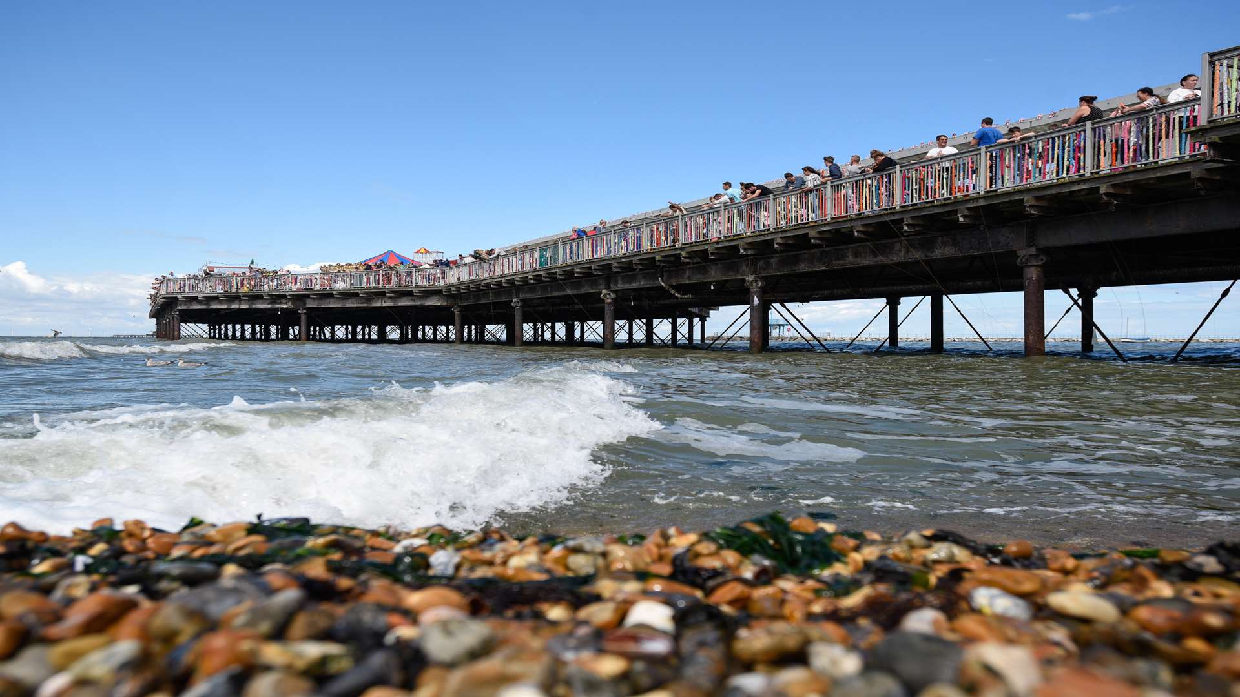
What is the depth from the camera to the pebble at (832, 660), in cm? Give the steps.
Edge pixels: (807, 650), (862, 670)
True size parallel to the image plane ~ 15.9 cm
Size in pixels = sqrt((862 - 807)**2 + (670 - 650)**2) = 59 px
Focal length ~ 670 px
Depth = focal length * true size / size in pixels = 670 * 15.9 / 59 = 180.6 cm
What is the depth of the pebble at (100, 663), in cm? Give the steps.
Edge pixels: (70, 673), (141, 643)
True size parallel to the image plane ~ 19.2 cm
Size in pixels = sqrt((141 - 70)**2 + (673 - 643)**2) = 77 px
Depth = focal length * true size / size in pixels = 670 * 19.2 / 77 = 167.1 cm
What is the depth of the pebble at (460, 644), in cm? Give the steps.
Edge pixels: (419, 646), (493, 635)
True size parallel to the image plane ~ 20.7 cm
Size in pixels = sqrt((493 - 419)**2 + (646 - 635)**2) = 75 px
Depth = focal length * true size / size in pixels = 670 * 20.7 / 75 = 184.9 cm
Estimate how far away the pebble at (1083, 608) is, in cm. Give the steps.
Edge pixels: (1045, 598), (1121, 614)
True size parallel to the image plane ~ 25.2 cm
Size in pixels = sqrt((1121 - 1045)**2 + (614 - 598)**2) = 78 px
Depth = focal length * true size / size in pixels = 670 * 25.2 / 78 = 216.5 cm
